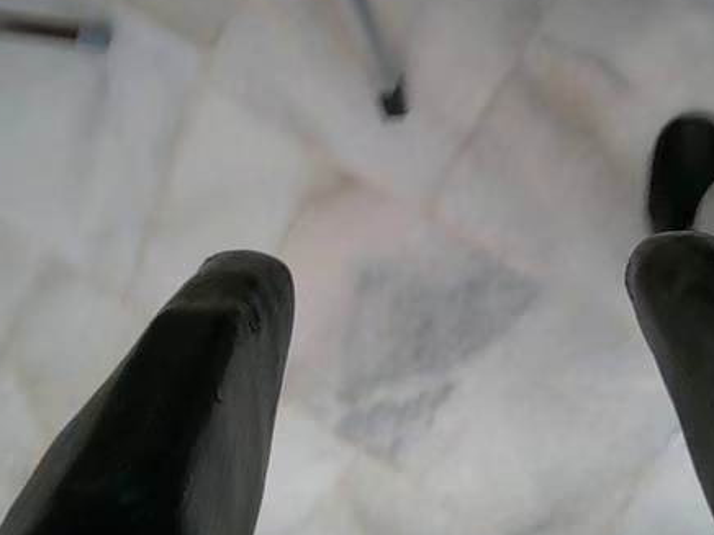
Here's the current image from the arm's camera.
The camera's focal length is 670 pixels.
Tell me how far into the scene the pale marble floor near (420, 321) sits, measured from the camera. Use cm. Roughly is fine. The distance from the camera to the pale marble floor near (420, 321) is 64 centimetres.
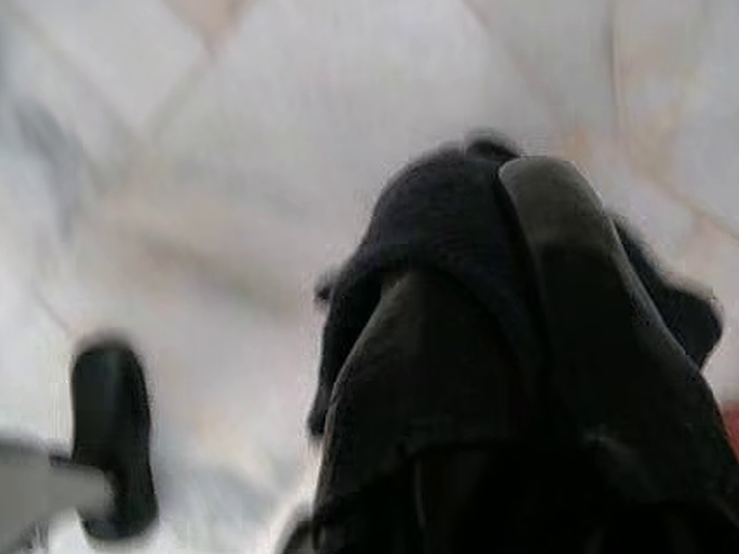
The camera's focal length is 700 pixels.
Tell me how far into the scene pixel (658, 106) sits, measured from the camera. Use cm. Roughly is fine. The distance from the camera to pixel (658, 106) is 61 centimetres.
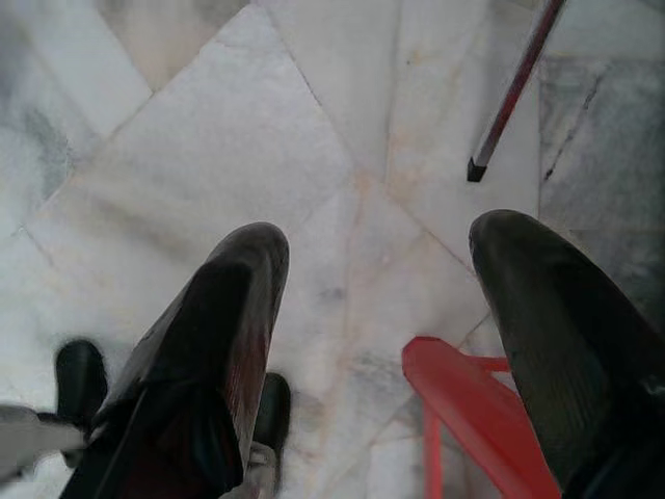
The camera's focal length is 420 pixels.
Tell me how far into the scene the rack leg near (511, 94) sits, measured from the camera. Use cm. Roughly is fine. The distance from the camera to the rack leg near (511, 94) is 54 centimetres.
